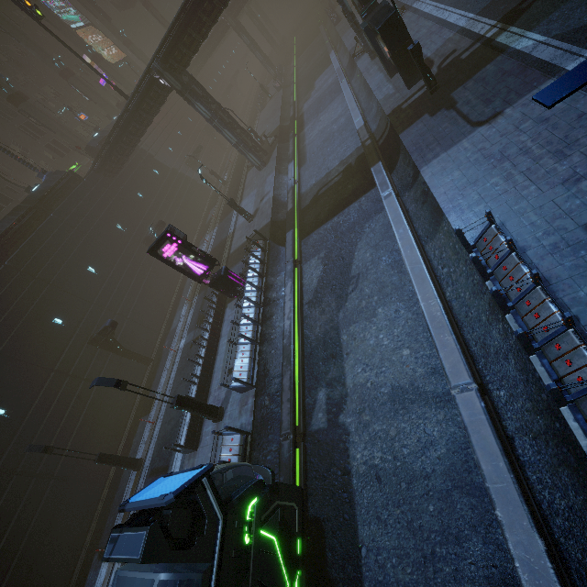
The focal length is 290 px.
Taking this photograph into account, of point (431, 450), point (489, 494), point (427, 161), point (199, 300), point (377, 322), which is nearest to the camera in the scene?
point (489, 494)

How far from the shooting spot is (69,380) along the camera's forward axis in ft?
67.4

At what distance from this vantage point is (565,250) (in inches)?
295

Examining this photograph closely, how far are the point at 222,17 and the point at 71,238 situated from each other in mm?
48807

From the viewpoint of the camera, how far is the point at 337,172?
68.1 feet

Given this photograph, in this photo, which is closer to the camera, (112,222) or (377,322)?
(377,322)

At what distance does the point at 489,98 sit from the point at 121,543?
19.0m

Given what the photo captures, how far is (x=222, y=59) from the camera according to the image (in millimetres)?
74312

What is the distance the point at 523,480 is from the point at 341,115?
27.4m

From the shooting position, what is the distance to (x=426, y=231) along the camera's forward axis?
40.2ft

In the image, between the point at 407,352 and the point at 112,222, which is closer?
the point at 407,352

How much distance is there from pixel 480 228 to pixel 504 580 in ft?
29.4

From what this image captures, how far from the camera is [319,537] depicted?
9.31 meters

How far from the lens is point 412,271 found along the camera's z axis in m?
11.0

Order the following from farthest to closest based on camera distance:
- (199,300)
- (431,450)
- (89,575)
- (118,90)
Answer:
(118,90) → (199,300) → (89,575) → (431,450)

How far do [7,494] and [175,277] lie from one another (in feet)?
67.3

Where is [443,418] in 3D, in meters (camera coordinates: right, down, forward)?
(4.36, 3.64, 8.54)

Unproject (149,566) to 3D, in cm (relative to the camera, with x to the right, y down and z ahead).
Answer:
(-348, 657, 707)

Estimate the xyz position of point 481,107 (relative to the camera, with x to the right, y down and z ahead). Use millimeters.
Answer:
(7834, -7757, 12258)

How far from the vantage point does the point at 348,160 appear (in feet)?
67.5

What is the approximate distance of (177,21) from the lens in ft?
73.9

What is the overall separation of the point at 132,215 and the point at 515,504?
35694mm
